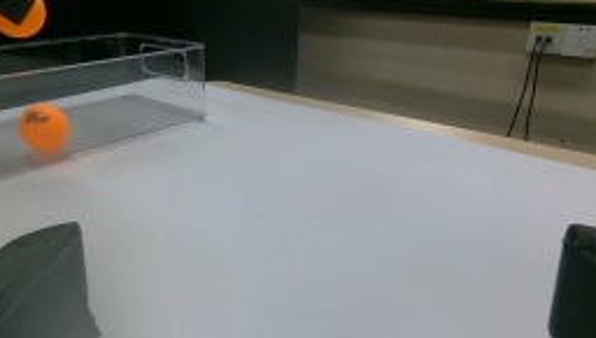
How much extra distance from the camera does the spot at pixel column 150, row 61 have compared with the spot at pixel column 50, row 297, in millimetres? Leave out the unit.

390

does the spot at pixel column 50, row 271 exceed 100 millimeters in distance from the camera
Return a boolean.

false

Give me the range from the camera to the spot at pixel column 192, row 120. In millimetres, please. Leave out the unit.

524

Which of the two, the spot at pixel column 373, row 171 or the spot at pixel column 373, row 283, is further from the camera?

spot at pixel column 373, row 171

